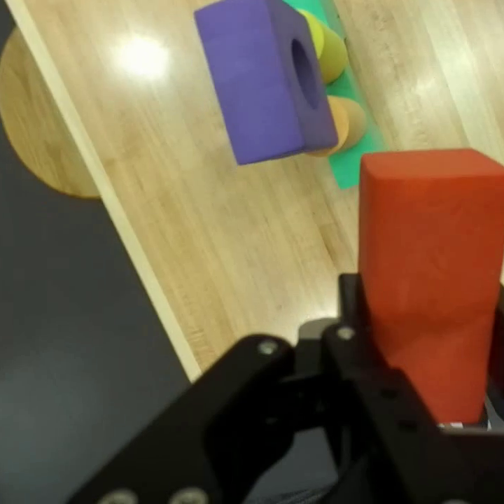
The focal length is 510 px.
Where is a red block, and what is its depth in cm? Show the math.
Location: (432, 237)
Edge pixels: (363, 285), (499, 286)
Apparent span = sqrt((499 - 363)^2 + (286 - 285)^2) = 136 px
Actual span ≈ 3.6 cm
Distance from the camera = focal length * actual span / apparent span = 510 * 3.6 / 136 = 13.5 cm
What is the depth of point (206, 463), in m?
0.09
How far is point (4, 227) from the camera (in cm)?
184.4
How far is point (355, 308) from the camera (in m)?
0.14
